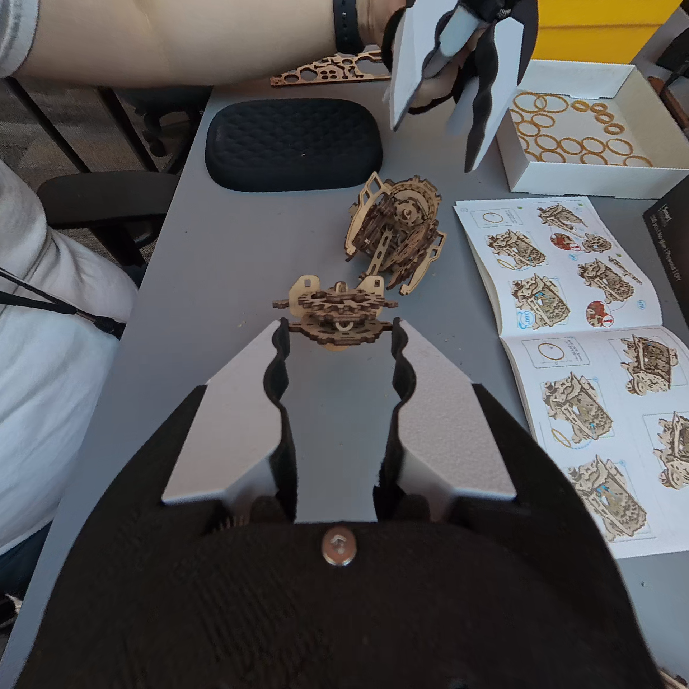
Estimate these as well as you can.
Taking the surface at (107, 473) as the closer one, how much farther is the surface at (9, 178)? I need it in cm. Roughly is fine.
5 centimeters
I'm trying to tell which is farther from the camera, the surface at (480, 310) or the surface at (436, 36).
the surface at (480, 310)
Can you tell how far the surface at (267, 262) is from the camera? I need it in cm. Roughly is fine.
26 centimeters
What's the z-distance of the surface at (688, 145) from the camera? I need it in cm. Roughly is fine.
29 centimeters
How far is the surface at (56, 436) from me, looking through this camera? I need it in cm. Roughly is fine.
25 centimeters
